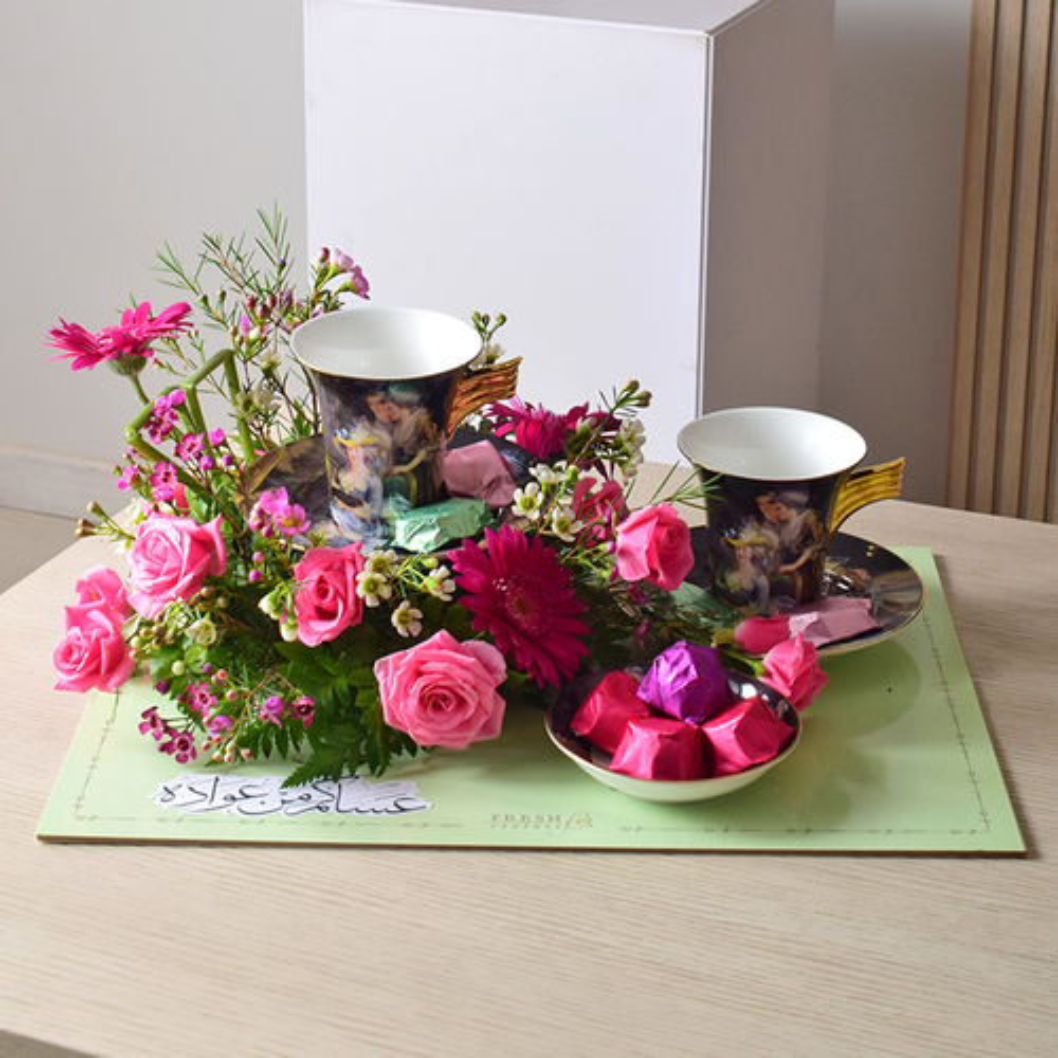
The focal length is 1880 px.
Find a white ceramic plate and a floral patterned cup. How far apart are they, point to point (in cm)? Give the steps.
White ceramic plate: pixel (657, 786), depth ≈ 74.5 cm
Floral patterned cup: pixel (384, 409), depth ≈ 79.6 cm
Difference in the image plane ≈ 19.0 cm
Depth difference = 79.6 - 74.5 = 5.1 cm
Straight-line distance = √(difference in the image plane² + depth difference²) = √(19.0² + 5.1²) = 19.7 cm
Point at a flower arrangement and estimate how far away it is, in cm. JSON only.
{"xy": [360, 608], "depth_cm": 76.2}
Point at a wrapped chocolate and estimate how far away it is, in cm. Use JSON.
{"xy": [439, 523], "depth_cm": 80.2}
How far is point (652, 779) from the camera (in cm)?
74.3
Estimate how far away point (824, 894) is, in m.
0.729
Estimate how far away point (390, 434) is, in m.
0.801
